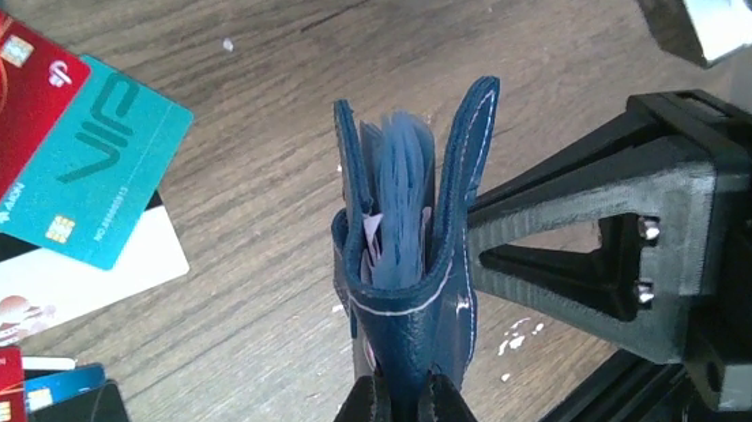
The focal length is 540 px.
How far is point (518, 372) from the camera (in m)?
0.365
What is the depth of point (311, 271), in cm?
29.4
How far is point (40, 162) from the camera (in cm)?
23.3
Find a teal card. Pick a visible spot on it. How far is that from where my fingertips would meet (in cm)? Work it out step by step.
Where the fingertips would meet: pixel (405, 405), depth ≈ 9.5 cm
Teal card: pixel (79, 196), depth ≈ 24.1 cm
Forward = object depth - fingertip depth = 24.1 - 9.5 = 14.6 cm
Right of the fingertips ≈ -14.8 cm
Down from the fingertips ≈ -4.2 cm
Straight-line distance = √(forward² + right² + down²) = √(14.6² + (-14.8)² + (-4.2)²) = 21.2 cm
